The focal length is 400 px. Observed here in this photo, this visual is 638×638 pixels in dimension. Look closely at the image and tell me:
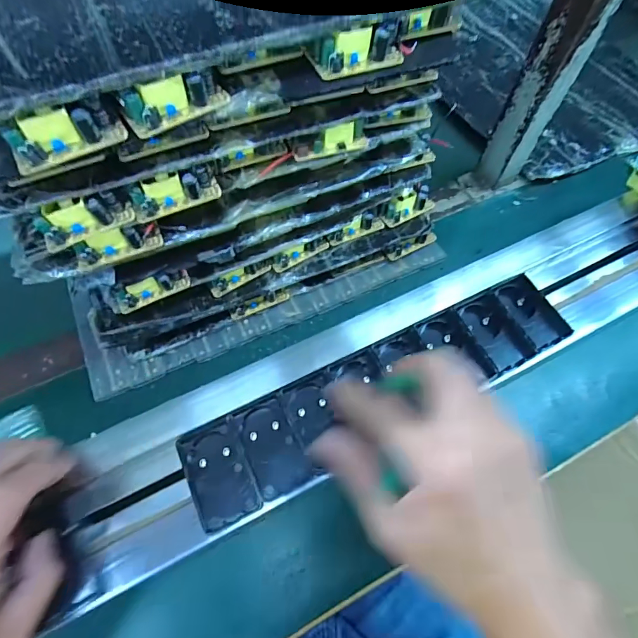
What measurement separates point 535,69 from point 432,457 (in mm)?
411

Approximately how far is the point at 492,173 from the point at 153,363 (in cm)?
45.8

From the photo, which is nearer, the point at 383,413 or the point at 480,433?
the point at 480,433

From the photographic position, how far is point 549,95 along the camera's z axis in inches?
16.31

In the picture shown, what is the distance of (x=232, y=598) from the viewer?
1.478ft

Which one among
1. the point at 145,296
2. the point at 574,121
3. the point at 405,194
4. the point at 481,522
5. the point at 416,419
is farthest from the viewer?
the point at 574,121

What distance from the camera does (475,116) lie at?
58.1 cm

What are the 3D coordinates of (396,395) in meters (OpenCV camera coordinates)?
(0.045, 0.044, 0.231)

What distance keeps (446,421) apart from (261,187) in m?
0.25

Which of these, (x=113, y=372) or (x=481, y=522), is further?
(x=113, y=372)

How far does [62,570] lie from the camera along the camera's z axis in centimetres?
26.7

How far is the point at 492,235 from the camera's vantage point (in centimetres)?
50.3

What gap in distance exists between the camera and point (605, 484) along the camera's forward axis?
45.5 centimetres

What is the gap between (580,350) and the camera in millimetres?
413

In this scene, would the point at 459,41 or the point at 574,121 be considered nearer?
the point at 574,121

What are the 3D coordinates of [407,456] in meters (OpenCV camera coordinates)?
(0.049, 0.075, 0.219)

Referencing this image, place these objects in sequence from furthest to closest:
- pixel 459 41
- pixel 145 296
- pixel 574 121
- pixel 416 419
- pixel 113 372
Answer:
pixel 459 41 > pixel 574 121 > pixel 113 372 > pixel 145 296 > pixel 416 419

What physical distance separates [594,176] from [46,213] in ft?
2.08

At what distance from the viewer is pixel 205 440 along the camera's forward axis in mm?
314

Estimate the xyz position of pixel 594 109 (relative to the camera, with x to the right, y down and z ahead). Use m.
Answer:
(0.414, -0.314, 0.600)

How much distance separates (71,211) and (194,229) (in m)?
0.09

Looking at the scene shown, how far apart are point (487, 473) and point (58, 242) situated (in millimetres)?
309

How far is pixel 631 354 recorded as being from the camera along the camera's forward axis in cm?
41.4
